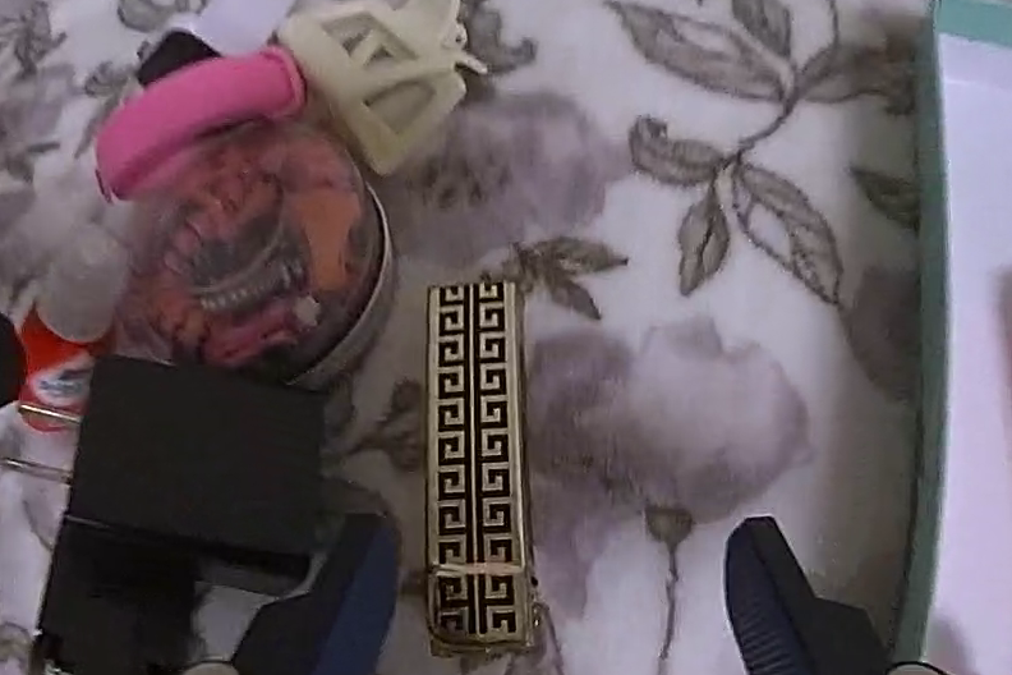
Find the true width of the patterned bar near [478, 551]. Report lengths in millimeters. Spell it out.
Twenty millimetres

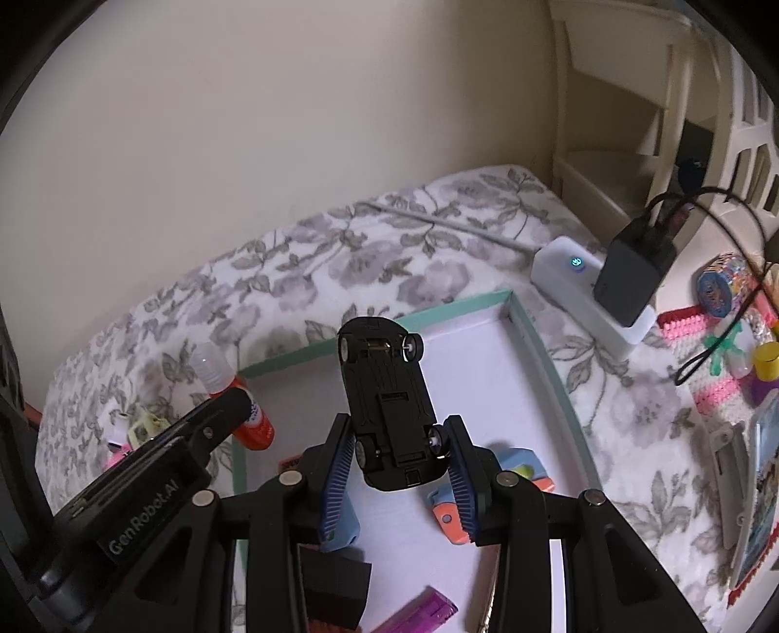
Find the true width of the black toy car near [401, 449]. Report lengths in millimeters. Spell it out.
Thirty-one millimetres

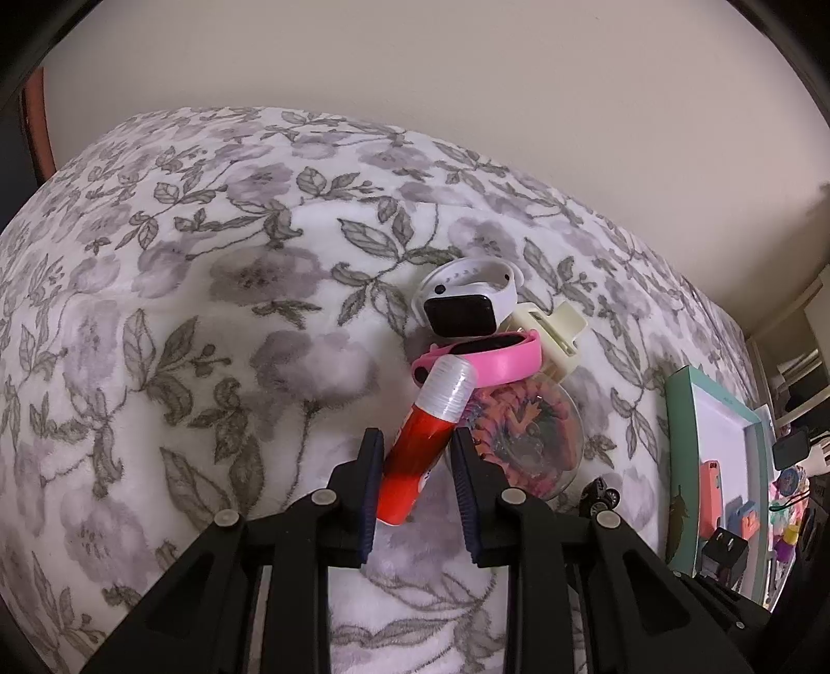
Find the true width of the red glue bottle near [439, 406]. Report lengths in millimeters. Spell it out.
Seventeen millimetres

